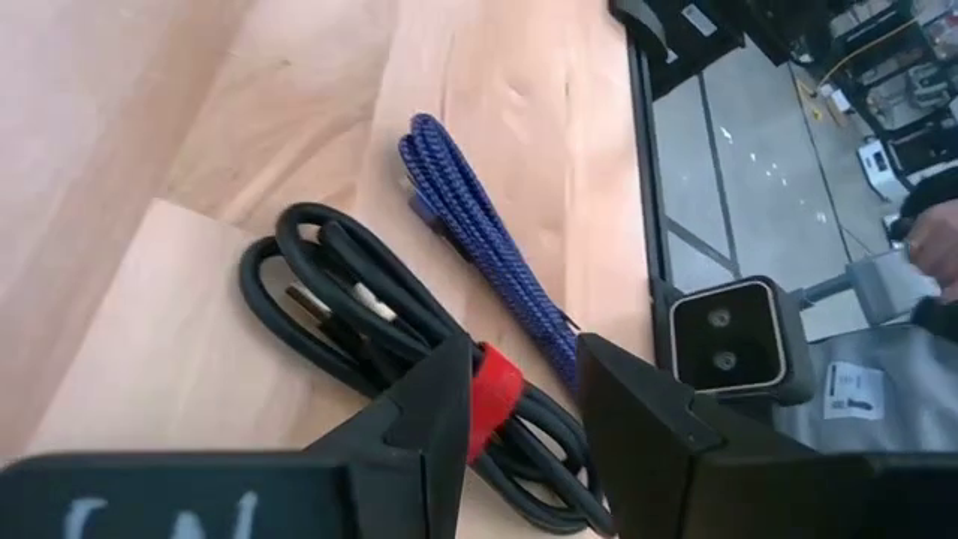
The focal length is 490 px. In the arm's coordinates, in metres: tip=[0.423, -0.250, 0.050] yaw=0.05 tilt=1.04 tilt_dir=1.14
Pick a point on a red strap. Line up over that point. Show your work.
Red strap: pixel (491, 397)
Spot straight below the gripper: (418, 402)
Offset right in the picture ≈ 0.007 m
Offset up in the picture ≈ -0.002 m
Picture right, in the arm's axes = (cos(yaw), sin(yaw)) = (cos(0.05), sin(0.05)) = (0.999, 0.050)
Picture up, in the arm's axes = (-sin(yaw), cos(yaw)) = (-0.050, 0.999)
Move = offset right × picture right + offset up × picture up = 0.007 × (0.999, 0.050) + (-0.002) × (-0.050, 0.999) = (0.007, -0.002) m
New position = tip + move = (0.423, -0.250) + (0.007, -0.002) = (0.430, -0.252) m
Distance to move = √(0.007² + (-0.002)²) = 0.007 m
Lined up already (within 0.02 m)? 0.007 < 0.02, so yes
